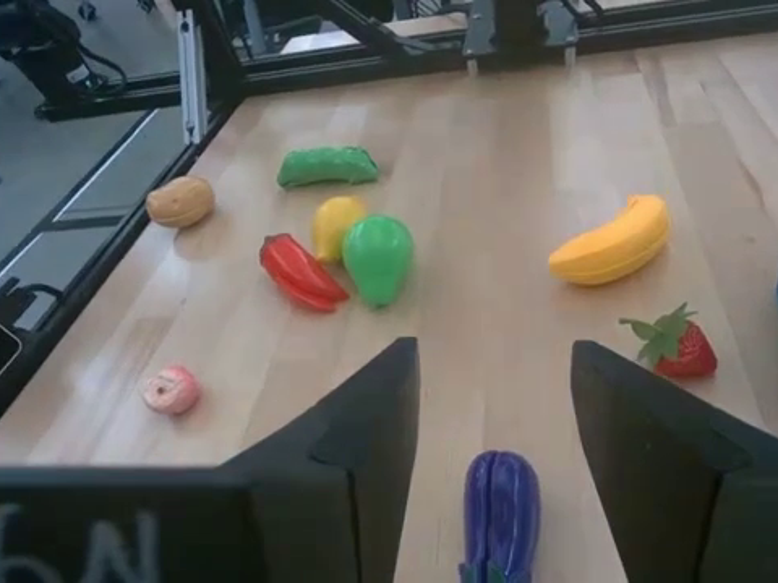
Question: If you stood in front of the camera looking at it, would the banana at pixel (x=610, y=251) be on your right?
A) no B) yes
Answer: A) no

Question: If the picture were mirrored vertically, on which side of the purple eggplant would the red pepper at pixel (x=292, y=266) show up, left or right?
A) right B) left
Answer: B) left

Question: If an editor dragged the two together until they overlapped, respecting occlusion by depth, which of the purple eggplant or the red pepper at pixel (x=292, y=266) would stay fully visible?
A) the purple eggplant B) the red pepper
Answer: A) the purple eggplant

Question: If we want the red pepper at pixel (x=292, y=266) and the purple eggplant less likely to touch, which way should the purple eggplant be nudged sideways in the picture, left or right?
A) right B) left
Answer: A) right

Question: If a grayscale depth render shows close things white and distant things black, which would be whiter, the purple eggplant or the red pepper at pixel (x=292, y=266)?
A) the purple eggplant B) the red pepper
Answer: A) the purple eggplant

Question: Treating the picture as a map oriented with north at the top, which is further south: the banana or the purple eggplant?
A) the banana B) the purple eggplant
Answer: B) the purple eggplant

